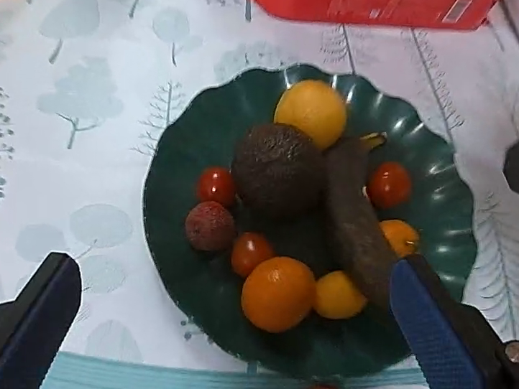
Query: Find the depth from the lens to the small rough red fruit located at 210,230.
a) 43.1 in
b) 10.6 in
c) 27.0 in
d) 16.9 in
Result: b
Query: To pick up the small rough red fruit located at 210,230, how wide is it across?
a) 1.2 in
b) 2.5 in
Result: a
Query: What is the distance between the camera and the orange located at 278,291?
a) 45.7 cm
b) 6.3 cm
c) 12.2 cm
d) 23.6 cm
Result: d
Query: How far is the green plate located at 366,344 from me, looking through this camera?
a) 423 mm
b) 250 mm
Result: b
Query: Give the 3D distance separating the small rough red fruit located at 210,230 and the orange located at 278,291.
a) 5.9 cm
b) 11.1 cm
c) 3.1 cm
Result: a
